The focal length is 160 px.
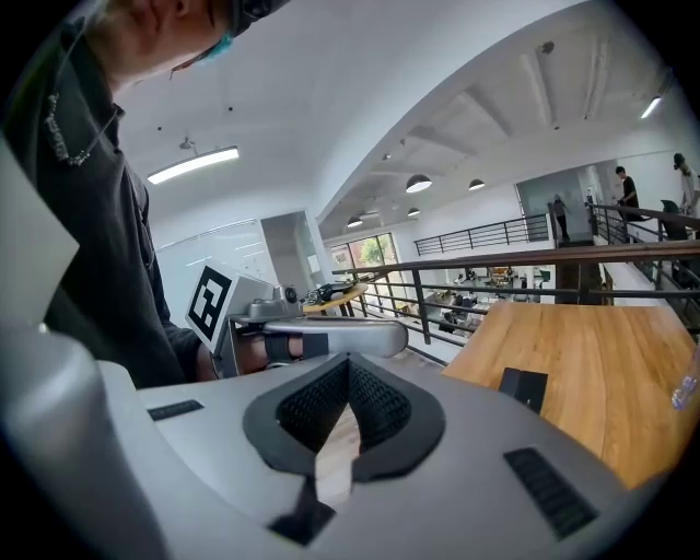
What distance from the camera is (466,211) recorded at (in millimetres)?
5445

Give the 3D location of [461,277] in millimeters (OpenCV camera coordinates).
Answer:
(5300, 47, 7102)

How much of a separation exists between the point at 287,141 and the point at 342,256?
459.0 cm

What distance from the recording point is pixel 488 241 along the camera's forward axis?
196.81 inches

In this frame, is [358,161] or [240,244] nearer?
[358,161]

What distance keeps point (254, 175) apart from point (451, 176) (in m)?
5.927

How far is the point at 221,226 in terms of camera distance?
2348mm

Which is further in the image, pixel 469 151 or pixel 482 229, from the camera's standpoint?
pixel 482 229

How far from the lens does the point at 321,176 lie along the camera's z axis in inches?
97.05

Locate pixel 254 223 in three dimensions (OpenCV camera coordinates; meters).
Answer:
(-1.704, -0.932, 2.620)

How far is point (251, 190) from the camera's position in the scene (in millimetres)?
2535

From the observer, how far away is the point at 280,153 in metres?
2.529

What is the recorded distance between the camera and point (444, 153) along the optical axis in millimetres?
3737

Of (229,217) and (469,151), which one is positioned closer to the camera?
(229,217)

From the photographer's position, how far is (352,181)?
1.931 meters

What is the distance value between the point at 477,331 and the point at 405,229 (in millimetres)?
7433

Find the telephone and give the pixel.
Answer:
(523, 389)

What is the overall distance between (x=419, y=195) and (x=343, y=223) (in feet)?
10.279
